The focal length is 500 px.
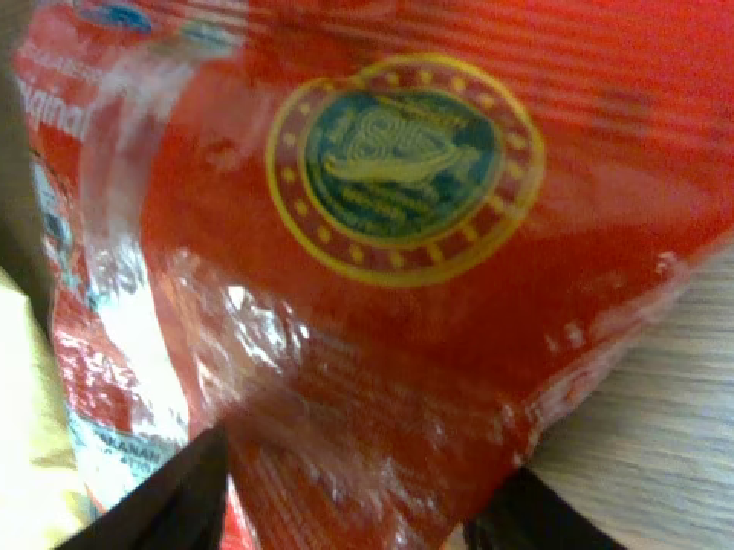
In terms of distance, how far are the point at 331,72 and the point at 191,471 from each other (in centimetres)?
6.5

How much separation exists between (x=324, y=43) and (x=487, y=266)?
0.044 metres

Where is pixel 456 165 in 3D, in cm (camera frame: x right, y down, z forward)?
(1.2, -1.5, 6.9)

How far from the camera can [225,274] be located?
0.074 meters

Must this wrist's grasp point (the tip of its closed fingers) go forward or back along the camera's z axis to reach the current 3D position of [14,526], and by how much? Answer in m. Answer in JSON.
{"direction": "forward", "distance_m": 0.054}

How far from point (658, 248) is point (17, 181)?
6.22 inches

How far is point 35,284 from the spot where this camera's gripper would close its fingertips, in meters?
0.119

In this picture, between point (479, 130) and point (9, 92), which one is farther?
point (9, 92)

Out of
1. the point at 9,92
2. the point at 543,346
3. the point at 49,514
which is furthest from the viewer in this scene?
the point at 49,514

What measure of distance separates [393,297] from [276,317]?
0.71 inches

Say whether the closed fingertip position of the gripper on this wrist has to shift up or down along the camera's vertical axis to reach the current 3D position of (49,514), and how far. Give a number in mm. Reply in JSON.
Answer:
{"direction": "down", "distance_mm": 38}

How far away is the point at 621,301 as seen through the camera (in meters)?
0.067

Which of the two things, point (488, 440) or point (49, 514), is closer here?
point (488, 440)

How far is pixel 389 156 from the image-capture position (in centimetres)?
7.0

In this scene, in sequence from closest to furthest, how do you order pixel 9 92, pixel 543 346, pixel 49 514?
1. pixel 543 346
2. pixel 9 92
3. pixel 49 514

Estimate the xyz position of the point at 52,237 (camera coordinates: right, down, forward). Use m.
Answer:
(-0.064, -0.008, 0.097)

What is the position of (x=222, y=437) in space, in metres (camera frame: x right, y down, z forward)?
(-0.026, 0.029, 0.089)

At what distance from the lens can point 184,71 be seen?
0.278 feet

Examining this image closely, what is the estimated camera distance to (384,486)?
74 mm

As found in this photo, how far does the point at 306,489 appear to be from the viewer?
8.0cm

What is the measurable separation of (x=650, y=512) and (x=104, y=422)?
0.106 metres

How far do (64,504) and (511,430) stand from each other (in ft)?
0.473

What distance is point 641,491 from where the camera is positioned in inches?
3.32

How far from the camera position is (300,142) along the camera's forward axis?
0.073m

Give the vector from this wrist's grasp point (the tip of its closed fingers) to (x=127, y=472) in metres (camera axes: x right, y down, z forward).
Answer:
(-0.047, 0.008, 0.010)

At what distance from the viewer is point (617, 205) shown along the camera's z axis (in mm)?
66

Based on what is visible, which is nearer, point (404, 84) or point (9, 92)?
point (404, 84)
